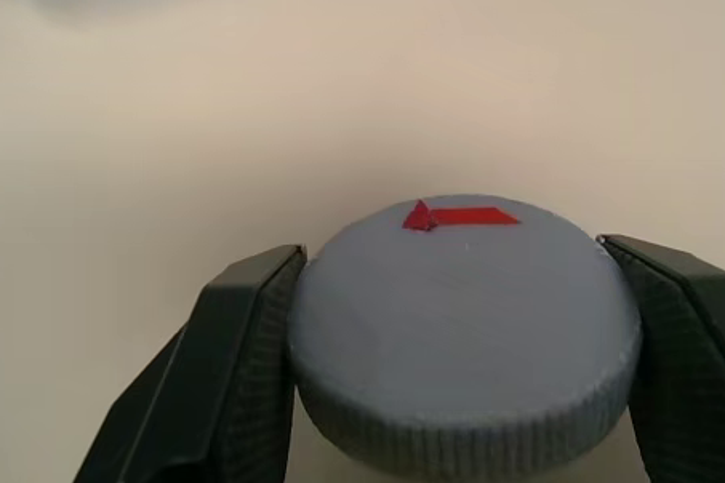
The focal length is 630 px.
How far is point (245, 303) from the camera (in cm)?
7.2
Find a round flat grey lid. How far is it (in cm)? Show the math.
Location: (461, 327)
Edge pixels: (288, 339), (640, 339)
Apparent size = 640 - 288 = 352 px
Real size ≈ 4.4 cm
Depth = focal length · real size / apparent size = 630 · 4.4 / 352 = 7.9 cm
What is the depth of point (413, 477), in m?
0.070
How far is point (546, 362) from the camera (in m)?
0.073
